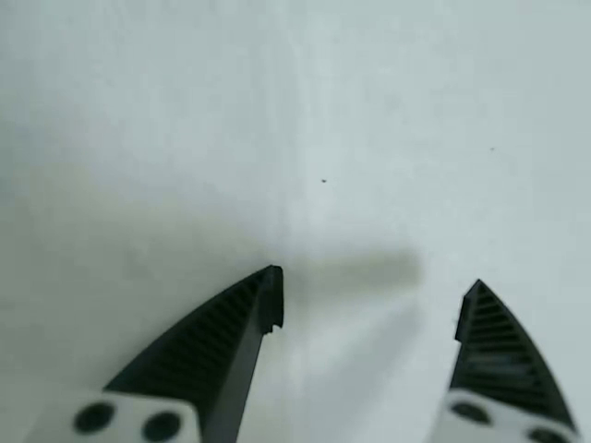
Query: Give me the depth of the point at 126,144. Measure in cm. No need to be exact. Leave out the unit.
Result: 12
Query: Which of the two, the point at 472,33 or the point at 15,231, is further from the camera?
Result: point at 472,33
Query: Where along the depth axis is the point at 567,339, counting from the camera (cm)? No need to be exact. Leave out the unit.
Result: 15
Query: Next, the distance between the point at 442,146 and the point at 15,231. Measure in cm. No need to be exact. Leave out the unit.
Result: 13
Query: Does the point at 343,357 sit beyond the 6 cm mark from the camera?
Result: Yes.
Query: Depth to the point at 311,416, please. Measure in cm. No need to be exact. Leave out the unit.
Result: 13
